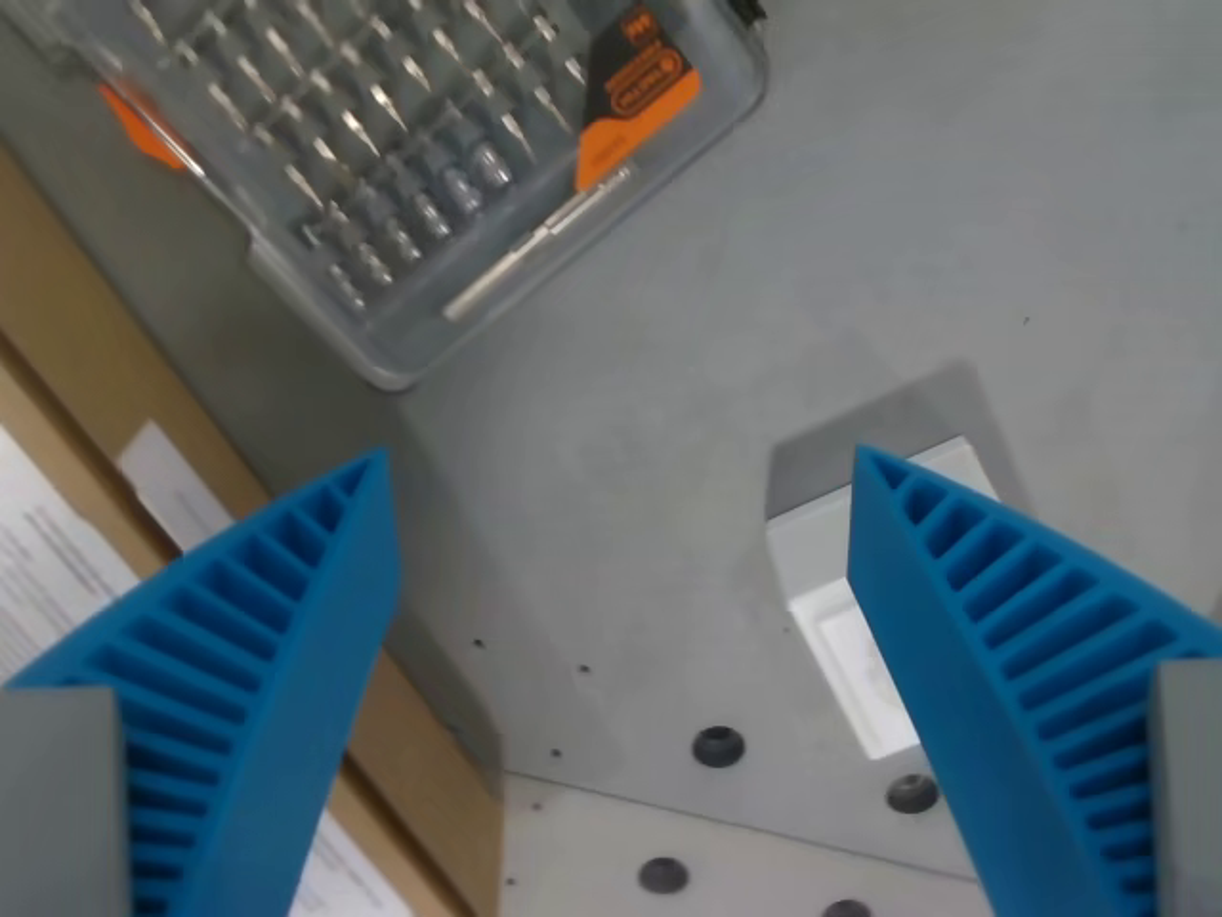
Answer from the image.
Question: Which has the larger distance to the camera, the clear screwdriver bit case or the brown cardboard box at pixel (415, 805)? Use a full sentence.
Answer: Of the clear screwdriver bit case and the brown cardboard box at pixel (415, 805), the one with the larger depth is the brown cardboard box.

